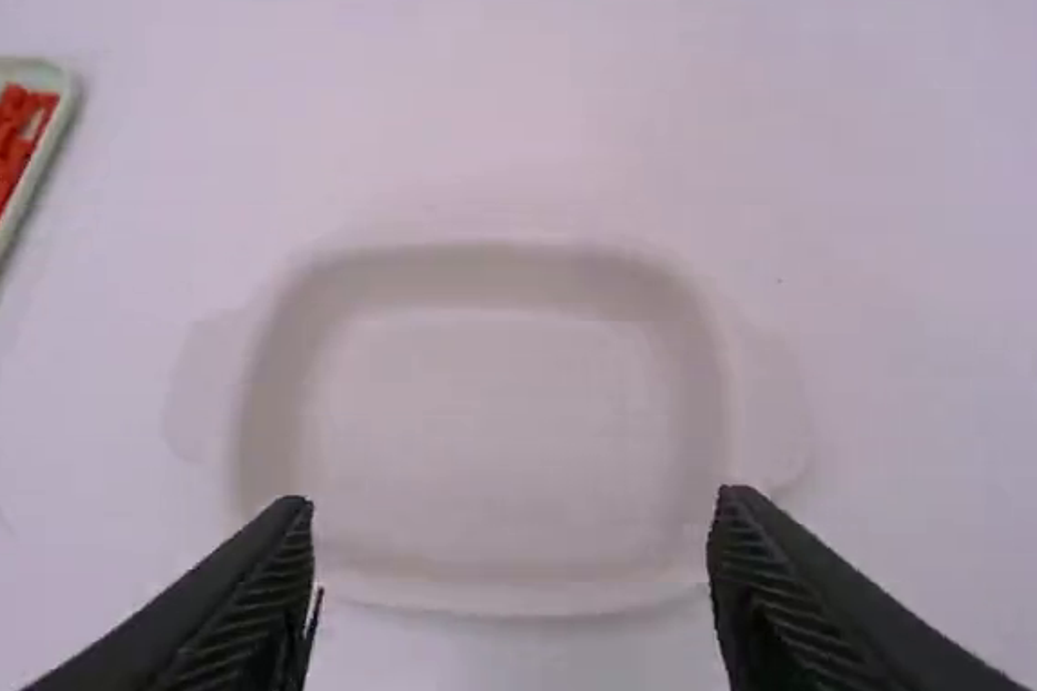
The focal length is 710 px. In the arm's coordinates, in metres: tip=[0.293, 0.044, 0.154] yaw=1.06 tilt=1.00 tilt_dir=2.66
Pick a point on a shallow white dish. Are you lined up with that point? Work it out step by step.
Shallow white dish: at (490, 408)
Spot straight below the gripper: (546, 636)
Offset right in the picture ≈ -0.021 m
Offset up in the picture ≈ 0.087 m
Picture right, in the arm's axes = (cos(yaw), sin(yaw)) = (cos(1.06), sin(1.06)) = (0.489, 0.872)
Picture up, in the arm's axes = (-sin(yaw), cos(yaw)) = (-0.872, 0.489)
Move = offset right × picture right + offset up × picture up = -0.021 × (0.489, 0.872) + 0.087 × (-0.872, 0.489) = (-0.086, 0.024) m
New position = tip + move = (0.293, 0.044) + (-0.086, 0.024) = (0.207, 0.068) m
Length of the move = √((-0.086)² + 0.024²) = 0.089 m
Lined up (within 0.02 m)? 0.089 ≥ 0.02, so no
